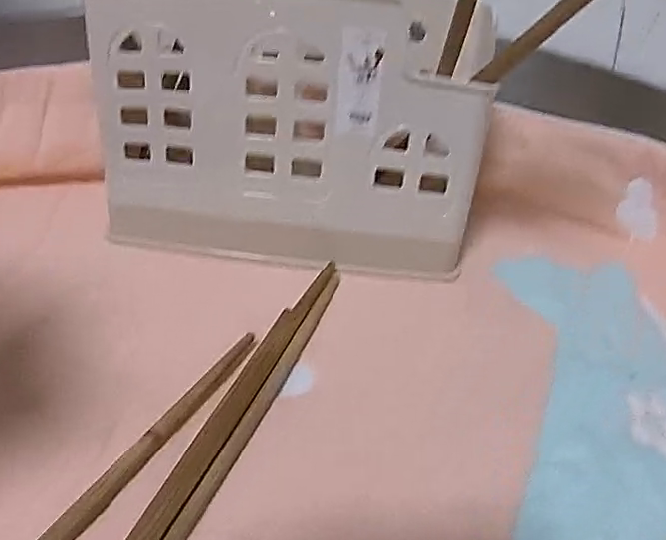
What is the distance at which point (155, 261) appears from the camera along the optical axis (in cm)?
30.5

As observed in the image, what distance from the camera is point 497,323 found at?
29.9cm

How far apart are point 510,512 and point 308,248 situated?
0.166 metres

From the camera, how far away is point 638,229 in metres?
0.405

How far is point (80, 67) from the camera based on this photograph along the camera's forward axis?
0.357 metres

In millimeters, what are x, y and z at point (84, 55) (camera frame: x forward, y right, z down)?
(360, -149, -147)

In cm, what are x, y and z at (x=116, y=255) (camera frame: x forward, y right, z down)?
(30.8, -11.1, -1.0)

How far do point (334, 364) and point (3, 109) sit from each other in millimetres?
278

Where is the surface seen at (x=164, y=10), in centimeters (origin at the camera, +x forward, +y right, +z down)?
(25.2, -6.6, -12.0)

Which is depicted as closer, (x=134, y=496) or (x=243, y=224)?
(x=134, y=496)

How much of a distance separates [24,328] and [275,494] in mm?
140

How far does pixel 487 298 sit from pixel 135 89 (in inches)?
7.95

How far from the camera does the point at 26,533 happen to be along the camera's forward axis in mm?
159

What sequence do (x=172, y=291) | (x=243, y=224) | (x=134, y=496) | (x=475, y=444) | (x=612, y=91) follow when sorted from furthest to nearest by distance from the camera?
(x=612, y=91) → (x=243, y=224) → (x=172, y=291) → (x=475, y=444) → (x=134, y=496)

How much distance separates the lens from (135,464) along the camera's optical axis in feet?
0.617

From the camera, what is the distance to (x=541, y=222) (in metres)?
0.402

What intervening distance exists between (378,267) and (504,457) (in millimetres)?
128

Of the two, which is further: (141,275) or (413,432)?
(141,275)

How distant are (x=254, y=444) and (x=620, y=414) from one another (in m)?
0.169

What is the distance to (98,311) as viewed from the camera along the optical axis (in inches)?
10.35

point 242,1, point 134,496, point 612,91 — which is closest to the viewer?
point 134,496

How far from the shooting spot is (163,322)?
0.856 feet

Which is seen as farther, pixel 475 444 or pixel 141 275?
pixel 141 275
